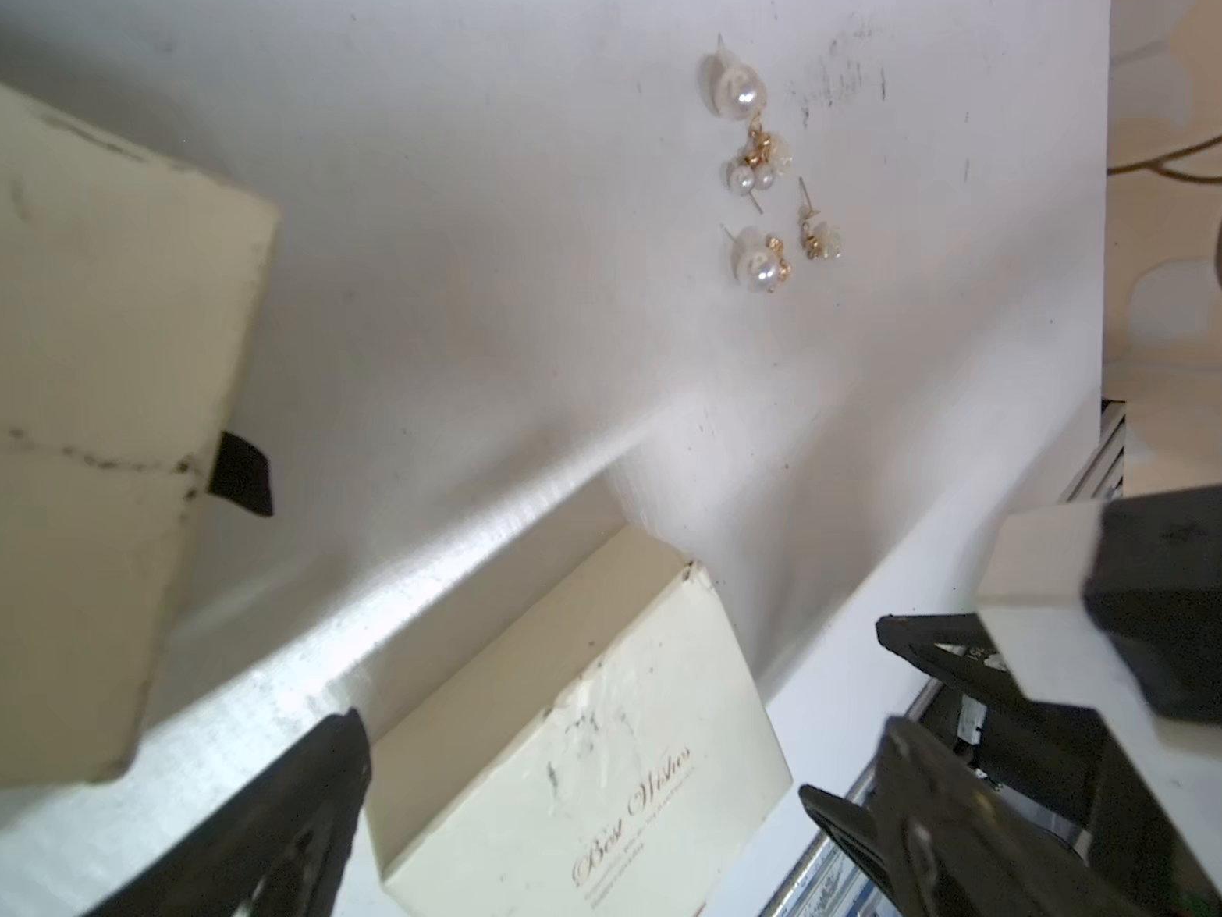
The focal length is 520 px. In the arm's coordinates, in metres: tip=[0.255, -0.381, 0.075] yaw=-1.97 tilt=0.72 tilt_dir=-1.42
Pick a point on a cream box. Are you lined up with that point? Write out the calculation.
Cream box: at (582, 778)
Where the gripper would land if lowered vertically: (540, 668)
Gap right in the image ≈ 0.007 m
Gap up in the image ≈ -0.024 m
Image right, in the arm's axes = (cos(yaw), sin(yaw)) = (cos(-1.97), sin(-1.97)) = (-0.389, -0.921)
Image up, in the arm's axes = (-sin(yaw), cos(yaw)) = (0.921, -0.389)
Move = gap right × image right + gap up × image up = 0.007 × (-0.389, -0.921) + (-0.024) × (0.921, -0.389) = (-0.025, 0.003) m
New position = tip + move = (0.255, -0.381) + (-0.025, 0.003) = (0.230, -0.378) m
Distance to move = √((-0.025)² + 0.003²) = 0.025 m
Lined up (within 0.02 m)? 0.025 ≥ 0.02, so no
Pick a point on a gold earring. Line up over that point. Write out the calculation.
Gold earring: at (816, 232)
Where the gripper would land if lowered vertically: (540, 668)
Gap right in the image ≈ 0.118 m
Gap up in the image ≈ 0.108 m
Image right, in the arm's axes = (cos(yaw), sin(yaw)) = (cos(-1.97), sin(-1.97)) = (-0.389, -0.921)
Image up, in the arm's axes = (-sin(yaw), cos(yaw)) = (0.921, -0.389)
Move = gap right × image right + gap up × image up = 0.118 × (-0.389, -0.921) + 0.108 × (0.921, -0.389) = (0.054, -0.151) m
New position = tip + move = (0.255, -0.381) + (0.054, -0.151) = (0.309, -0.532) m
Distance to move = √(0.054² + (-0.151)²) = 0.160 m
Lined up before moving (within 0.02 m)? 0.160 ≥ 0.02, so no
